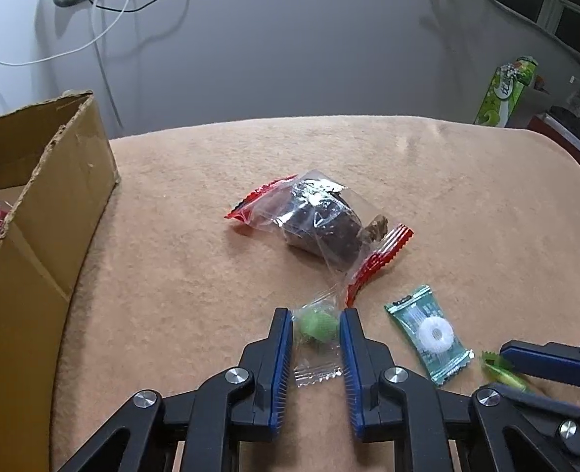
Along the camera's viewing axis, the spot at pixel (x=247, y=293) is 13.7 centimeters out.
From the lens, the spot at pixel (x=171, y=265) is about 14.3 centimeters away.
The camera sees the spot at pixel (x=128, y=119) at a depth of 56.2 centimeters.
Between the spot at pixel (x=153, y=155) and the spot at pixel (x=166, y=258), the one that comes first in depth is the spot at pixel (x=166, y=258).
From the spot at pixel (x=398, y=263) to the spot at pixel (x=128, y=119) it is 63.8 centimeters.
